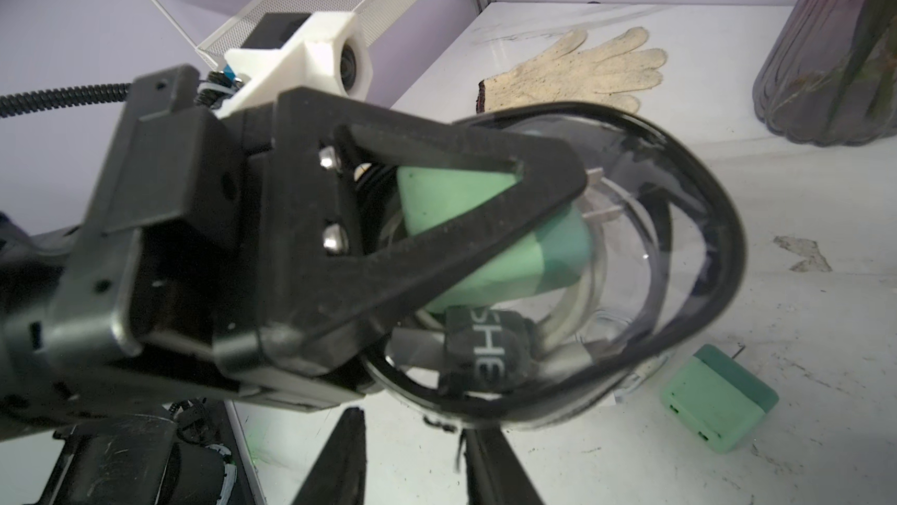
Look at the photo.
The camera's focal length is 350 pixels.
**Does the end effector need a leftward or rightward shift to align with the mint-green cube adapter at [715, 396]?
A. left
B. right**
B.

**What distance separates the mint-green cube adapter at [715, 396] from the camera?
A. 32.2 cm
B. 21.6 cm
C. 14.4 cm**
B.

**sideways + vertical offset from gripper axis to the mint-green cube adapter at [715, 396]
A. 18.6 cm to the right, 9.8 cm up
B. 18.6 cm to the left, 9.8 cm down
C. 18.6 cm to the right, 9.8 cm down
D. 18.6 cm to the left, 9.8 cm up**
C.

